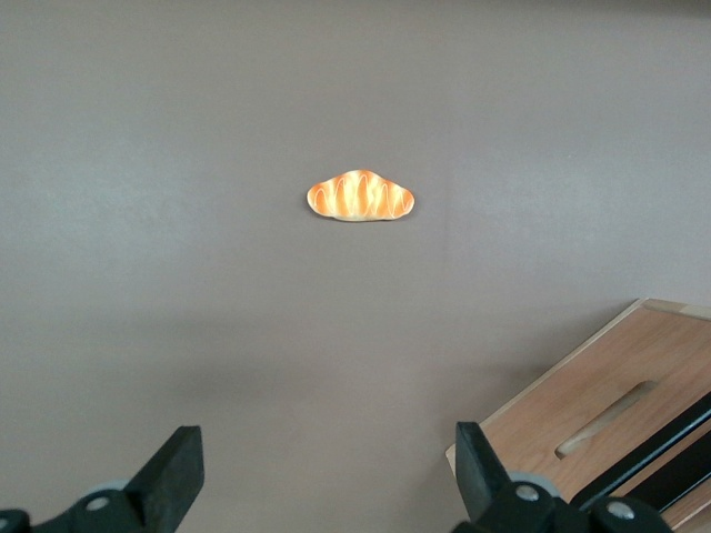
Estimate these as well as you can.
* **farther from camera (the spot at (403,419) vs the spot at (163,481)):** The spot at (403,419).
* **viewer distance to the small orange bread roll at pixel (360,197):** 0.53 metres.
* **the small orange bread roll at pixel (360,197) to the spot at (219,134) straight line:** 0.20 metres.
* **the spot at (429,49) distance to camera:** 0.54 metres.
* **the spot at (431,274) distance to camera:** 0.56 metres.
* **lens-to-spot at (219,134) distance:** 0.55 metres.
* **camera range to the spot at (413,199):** 0.54 metres.
